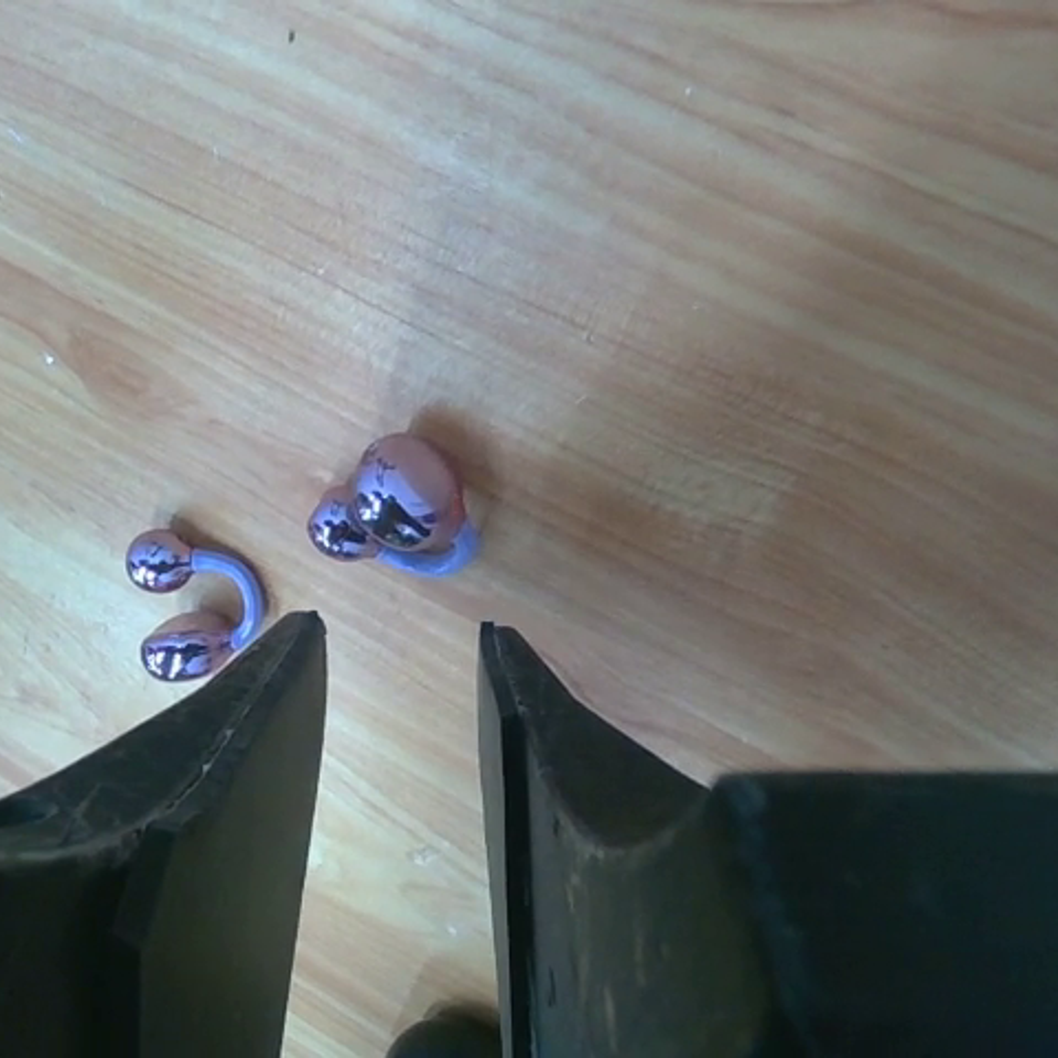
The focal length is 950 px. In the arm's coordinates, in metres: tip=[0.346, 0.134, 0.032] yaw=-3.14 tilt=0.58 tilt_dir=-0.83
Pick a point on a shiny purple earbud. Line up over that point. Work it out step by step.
Shiny purple earbud: at (389, 516)
Where the gripper would land: (447, 581)
Offset right in the image ≈ -0.004 m
Offset up in the image ≈ 0.018 m
Image right, in the arm's axes = (cos(yaw), sin(yaw)) = (cos(-3.14), sin(-3.14)) = (-1.000, -0.002)
Image up, in the arm's axes = (-sin(yaw), cos(yaw)) = (0.002, -1.000)
Move = offset right · image right + offset up · image up = -0.004 · (-1.000, -0.002) + 0.018 · (0.002, -1.000) = (0.004, -0.018) m
New position = tip + move = (0.346, 0.134) + (0.004, -0.018) = (0.350, 0.116) m
Distance to move = √(0.004² + (-0.018)²) = 0.018 m
Already lined up (within 0.02 m)? 0.018 < 0.02, so yes
